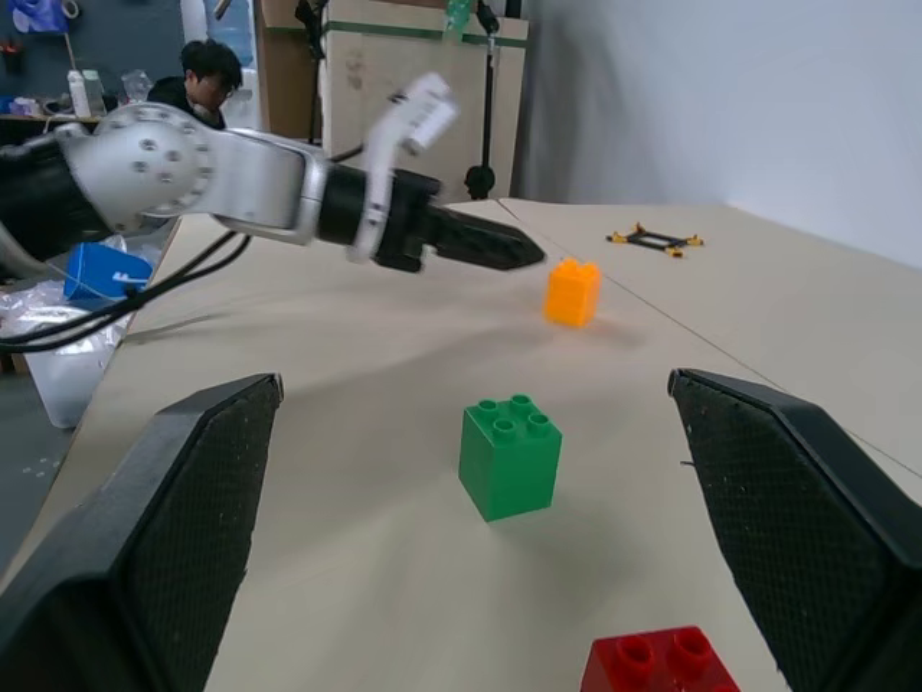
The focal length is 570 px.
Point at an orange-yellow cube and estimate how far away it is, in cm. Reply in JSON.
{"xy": [574, 281], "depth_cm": 41.3}
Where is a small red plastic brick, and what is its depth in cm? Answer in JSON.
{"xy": [667, 659], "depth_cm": 14.1}
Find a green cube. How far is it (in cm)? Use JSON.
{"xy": [510, 443], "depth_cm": 23.2}
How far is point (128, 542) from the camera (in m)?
0.057
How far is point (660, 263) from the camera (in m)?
0.588
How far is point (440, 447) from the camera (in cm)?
28.3
